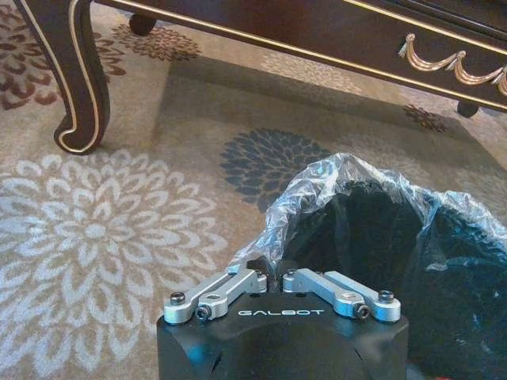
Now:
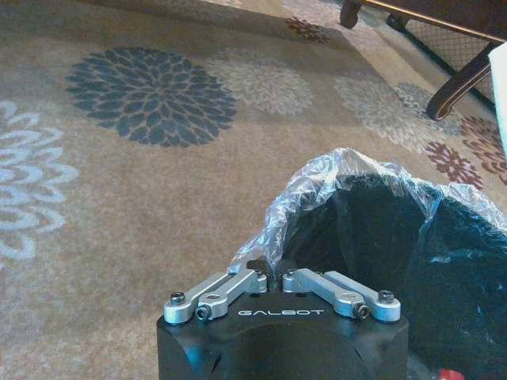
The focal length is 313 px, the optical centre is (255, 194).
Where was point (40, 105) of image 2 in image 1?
[200, 177]
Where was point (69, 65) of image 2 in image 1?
[222, 143]
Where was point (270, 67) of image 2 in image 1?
[390, 155]
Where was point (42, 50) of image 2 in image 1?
[204, 129]
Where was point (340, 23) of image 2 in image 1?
[457, 111]
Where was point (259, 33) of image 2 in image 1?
[379, 120]
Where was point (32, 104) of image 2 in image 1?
[195, 176]
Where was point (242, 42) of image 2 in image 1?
[364, 128]
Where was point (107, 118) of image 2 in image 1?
[250, 194]
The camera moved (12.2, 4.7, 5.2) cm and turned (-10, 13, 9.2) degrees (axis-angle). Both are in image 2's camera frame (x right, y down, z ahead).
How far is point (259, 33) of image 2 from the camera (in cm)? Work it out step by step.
Same point in image 1: (379, 120)
Lens distortion: small
Corrected for the turn = (379, 120) rotated by (10, -13, -9.2) degrees = (290, 52)
Shift in x = 290 - 259 = 31 px
Pixels from centre = 290 - 255 = 35 px
Depth = (focal length * move right - pixels from centre * move ahead) / shift = (313 * 12.2 - 35 * 5.2) / 31 = (3818.6 - 182) / 31 = 3636.6 / 31 = 117.3 cm
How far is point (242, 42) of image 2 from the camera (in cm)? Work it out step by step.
Same point in image 1: (364, 128)
Lens distortion: small
Corrected for the turn = (364, 128) rotated by (10, -13, -9.2) degrees = (277, 61)
Shift in x = 277 - 242 = 35 px
Pixels from centre = 277 - 255 = 22 px
Depth = (focal length * move right - pixels from centre * move ahead) / shift = (313 * 12.2 - 22 * 5.2) / 35 = (3818.6 - 114.4) / 35 = 3704.2 / 35 = 105.8 cm
